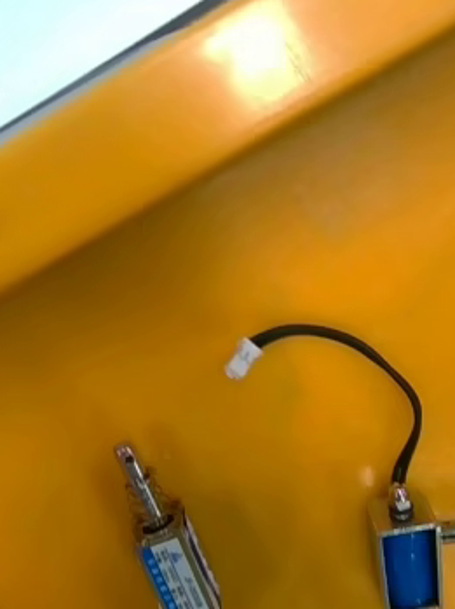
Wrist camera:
[request] Which of the spot at (225, 601) and the spot at (213, 20) is the camera farther from?
[reply] The spot at (225, 601).
[request] In three-dimensional space, how far apart are the spot at (236, 243) and the spot at (286, 299)?
[reply] 18 mm.
[request] Which has the larger distance to the camera, the spot at (208, 461) or the spot at (67, 102)?
[reply] The spot at (208, 461).
[request] Does the gap between the lens and the spot at (286, 299) exceed 390 mm? Reply YES or NO.
[reply] NO.
[request] Tell me the distance from the camera to the spot at (101, 561).
[reply] 175 mm.
[request] Please tell me the depth of the spot at (236, 243) as seen from the camera.
[reply] 160 mm.
[request] The spot at (213, 20) and the spot at (67, 102): distance?
[reply] 21 mm.
